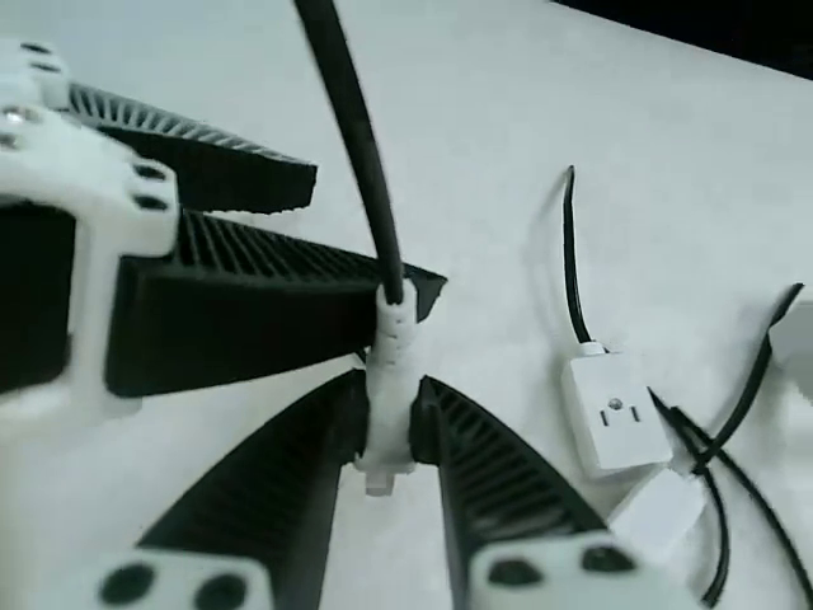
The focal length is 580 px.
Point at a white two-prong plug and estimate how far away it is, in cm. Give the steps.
Position in the image: (385, 437)
Endpoints: (366, 384), (417, 390)
Span in pixels = sqrt((417 - 366)^2 + (390 - 384)^2) = 51 px
Actual span ≈ 1.1 cm
Distance = focal length * actual span / span in pixels = 580 * 1.1 / 51 = 12.5 cm
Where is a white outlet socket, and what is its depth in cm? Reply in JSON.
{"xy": [616, 413], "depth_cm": 23.1}
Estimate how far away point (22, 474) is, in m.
0.25
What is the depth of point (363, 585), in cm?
21.4
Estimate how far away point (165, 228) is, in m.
0.09
